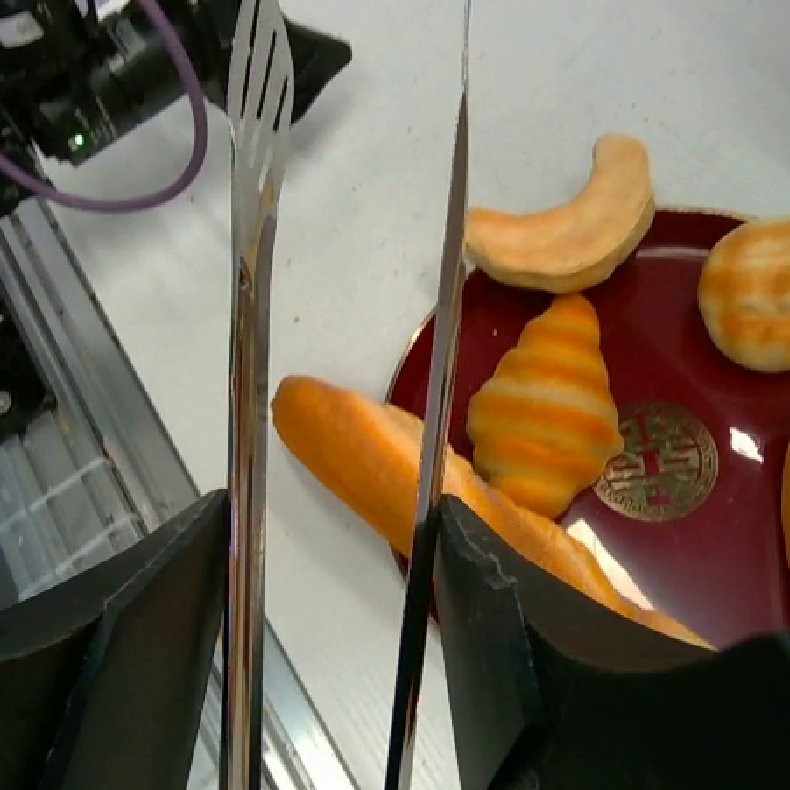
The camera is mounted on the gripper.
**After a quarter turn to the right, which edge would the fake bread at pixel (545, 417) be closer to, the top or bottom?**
bottom

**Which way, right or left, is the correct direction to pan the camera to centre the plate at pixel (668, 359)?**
right

